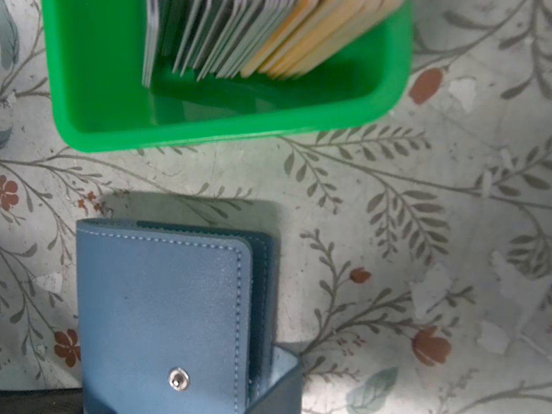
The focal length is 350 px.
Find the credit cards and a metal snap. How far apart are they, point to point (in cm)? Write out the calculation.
Credit cards: at (247, 8), depth: about 8.1 cm
Metal snap: at (180, 379), depth: about 13.0 cm
Difference in the image plane: about 10.0 cm
Depth difference = 13.0 - 8.1 = 4.9 cm
Total distance = sqrt(difference in the image plane^2 + depth difference^2) = sqrt(10.0^2 + 4.9^2) = 11.1 cm
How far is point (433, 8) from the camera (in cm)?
10.8
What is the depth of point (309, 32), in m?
0.09
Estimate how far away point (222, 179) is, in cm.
13.4
